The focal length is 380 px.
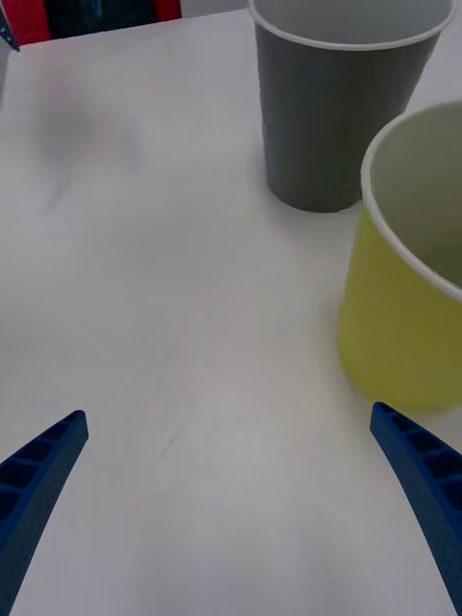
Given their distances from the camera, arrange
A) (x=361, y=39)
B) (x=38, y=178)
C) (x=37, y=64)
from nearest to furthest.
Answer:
(x=361, y=39) → (x=38, y=178) → (x=37, y=64)

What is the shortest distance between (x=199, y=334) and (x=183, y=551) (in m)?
0.219

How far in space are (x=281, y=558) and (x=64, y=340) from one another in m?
0.325

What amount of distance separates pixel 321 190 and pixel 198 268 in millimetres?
192

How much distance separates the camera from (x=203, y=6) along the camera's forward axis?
89.8 centimetres

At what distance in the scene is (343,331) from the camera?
0.388 m

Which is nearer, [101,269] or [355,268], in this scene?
[355,268]

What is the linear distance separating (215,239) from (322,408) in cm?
26.5

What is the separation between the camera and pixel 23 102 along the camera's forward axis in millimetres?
711

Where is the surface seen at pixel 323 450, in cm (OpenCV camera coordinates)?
(9.7, 14.0, 37.6)

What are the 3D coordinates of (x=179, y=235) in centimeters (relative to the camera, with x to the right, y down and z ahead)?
(-6.7, -10.6, 53.1)

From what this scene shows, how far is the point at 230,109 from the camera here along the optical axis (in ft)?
2.214

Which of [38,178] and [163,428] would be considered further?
[38,178]

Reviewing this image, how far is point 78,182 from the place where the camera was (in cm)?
59.5

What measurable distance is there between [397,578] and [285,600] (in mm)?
99

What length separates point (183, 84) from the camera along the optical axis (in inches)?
28.39

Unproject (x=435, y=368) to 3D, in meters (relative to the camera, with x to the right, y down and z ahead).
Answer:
(0.153, 0.042, 0.277)

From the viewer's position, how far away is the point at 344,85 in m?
0.359

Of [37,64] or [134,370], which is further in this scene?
[37,64]

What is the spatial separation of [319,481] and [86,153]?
0.602m

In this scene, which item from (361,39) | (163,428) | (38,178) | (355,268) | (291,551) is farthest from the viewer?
(38,178)

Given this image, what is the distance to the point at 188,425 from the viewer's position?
394 mm

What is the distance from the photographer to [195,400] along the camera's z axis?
1.337 ft
